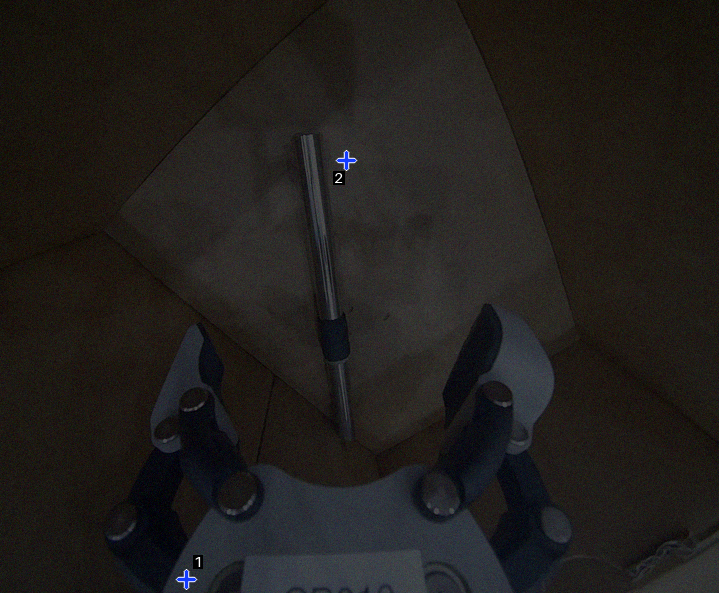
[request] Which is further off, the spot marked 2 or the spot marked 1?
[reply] spot marked 2
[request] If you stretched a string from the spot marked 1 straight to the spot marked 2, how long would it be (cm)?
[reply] 18.5
